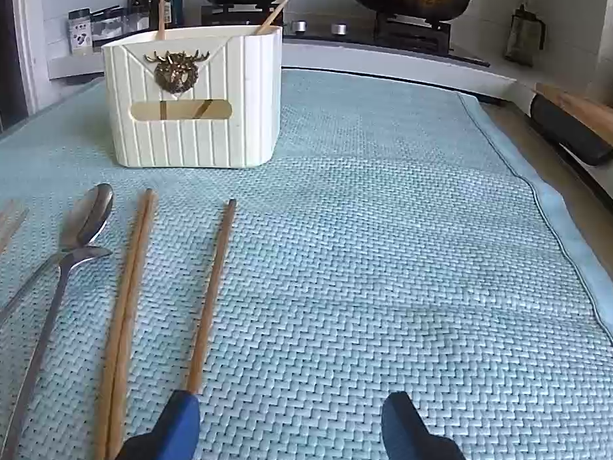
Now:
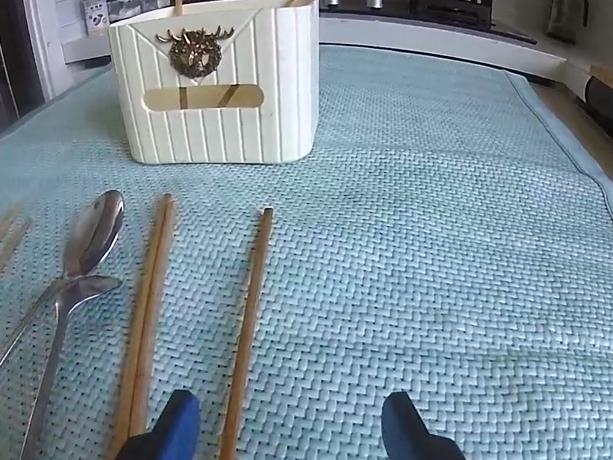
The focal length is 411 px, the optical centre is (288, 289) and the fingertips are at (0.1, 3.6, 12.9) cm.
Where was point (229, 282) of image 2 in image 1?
[200, 254]
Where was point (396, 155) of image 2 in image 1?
[344, 162]
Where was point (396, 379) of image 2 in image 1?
[332, 321]
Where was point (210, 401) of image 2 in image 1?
[183, 337]
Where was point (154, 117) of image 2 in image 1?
[139, 126]
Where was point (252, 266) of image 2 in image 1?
[218, 242]
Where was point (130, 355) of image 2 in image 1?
[119, 305]
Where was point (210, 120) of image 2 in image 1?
[186, 130]
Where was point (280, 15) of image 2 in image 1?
[248, 42]
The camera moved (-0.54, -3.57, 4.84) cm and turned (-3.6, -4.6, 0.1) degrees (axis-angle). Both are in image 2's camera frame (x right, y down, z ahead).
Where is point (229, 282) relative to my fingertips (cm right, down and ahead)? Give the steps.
In image 1: (200, 254)
Lens distortion: small
Corrected for the turn = (200, 254) rotated by (3.6, 4.6, -0.1) degrees = (233, 229)
Disparity in y = 229 - 282 = -53 px
Pixels from centre = 229 - 289 = -60 px
Depth = (focal length × move down - pixels from centre × move ahead) / disparity = (411 × (-3.57) - (-60) × 4.84) / (-53) = (-1467.27 - (-290.4)) / (-53) = -1176.87 / (-53) = 22.2 cm
Right of the camera = (x - centre x) × depth / focal length = (229 - 288) × 22.2 / 411 = -3.2 cm
Down from the camera = (y - centre y) × depth / focal length = (282 - 289) × 22.2 / 411 = -0.4 cm
Offset = (right, down, depth) - fingertips = (-3.2, -0.4, 22.2) - (0.1, 3.6, 12.9) = (-3.3, -4.0, 9.3) cm
Between the fingers? no
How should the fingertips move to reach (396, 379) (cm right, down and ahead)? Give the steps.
In image 1: (332, 321)
Lens distortion: small
Corrected for the turn = (332, 321) rotated by (3.6, 4.6, -0.1) degrees = (366, 295)
Disparity in y = 295 - 379 = -84 px
Pixels from centre = 295 - 289 = 6 px
Depth = (focal length × move down - pixels from centre × move ahead) / disparity = (411 × (-3.57) - 6 × 4.84) / (-84) = (-1467.27 - 29.04) / (-84) = -1496.31 / (-84) = 17.8 cm
Right of the camera ≈ 4.9 cm
Down from the camera ≈ 4.1 cm
Offset = (right, down, depth) - fingertips = (4.9, 4.1, 17.8) - (0.1, 3.6, 12.9) = (4.8, 0.5, 4.9) cm
Between the fingers? no
